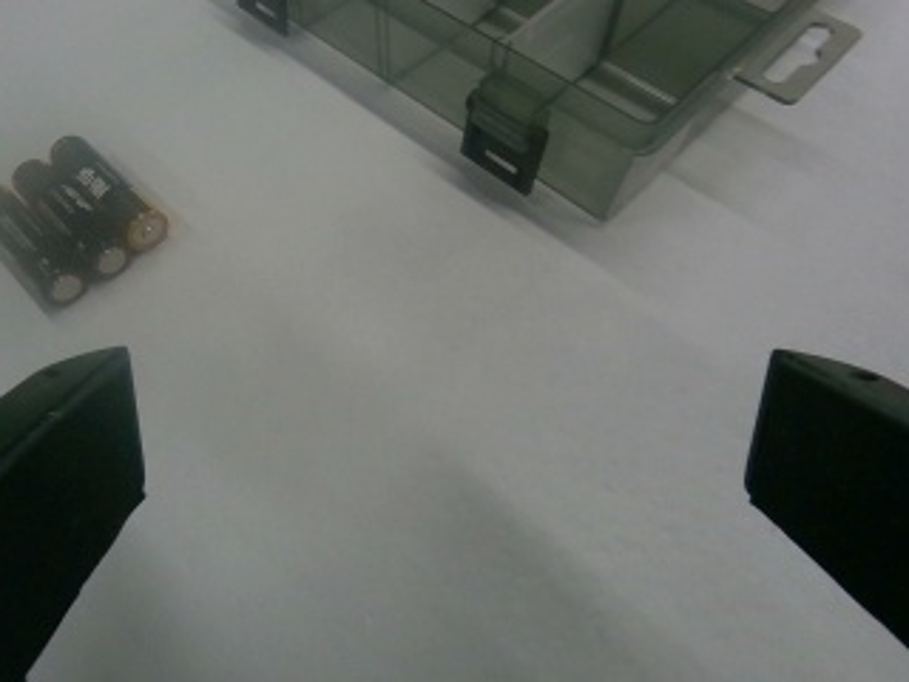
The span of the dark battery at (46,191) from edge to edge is 1.4 cm.
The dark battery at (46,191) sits 19.1 cm from the camera.
